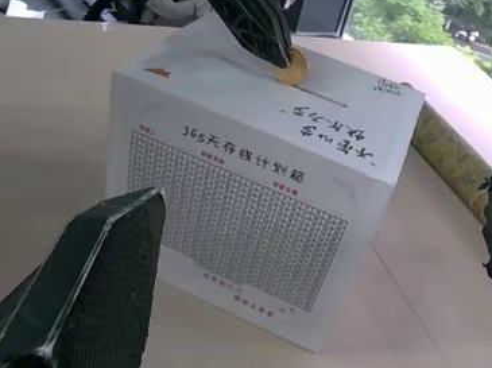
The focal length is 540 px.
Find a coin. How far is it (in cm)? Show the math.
Pixel: (295, 73)
Opposite edges: (284, 83), (303, 55)
Size in pixels = sqrt((303 - 284)^2 + (83 - 55)^2) = 34 px
True size: about 2.1 cm
Distance = focal length * true size / size in pixels = 540 * 2.1 / 34 = 33.4 cm
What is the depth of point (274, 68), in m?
0.325
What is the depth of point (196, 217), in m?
0.331
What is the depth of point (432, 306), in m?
0.395
